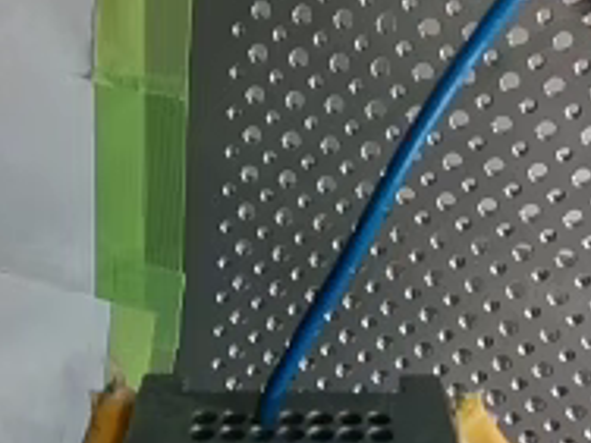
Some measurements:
Pixel (579, 155) — depth?
(A) 79.0 centimeters (B) 25.3 centimeters (C) 44.7 centimeters
Answer:
C
How far from the camera would you say pixel (86, 92) is?
(A) 188.3 centimeters (B) 96.1 centimeters (C) 368.7 centimeters (D) 49.1 centimeters
Answer:
D
Estimate how far from the lens pixel (183, 54) is.
(A) 47.4 centimeters (B) 24.2 centimeters (C) 92.6 centimeters
Answer:
A
Give the depth of pixel (183, 161) relative to the camera.
(A) 12.5 centimeters (B) 48.9 centimeters (C) 24.8 centimeters
Answer:
B
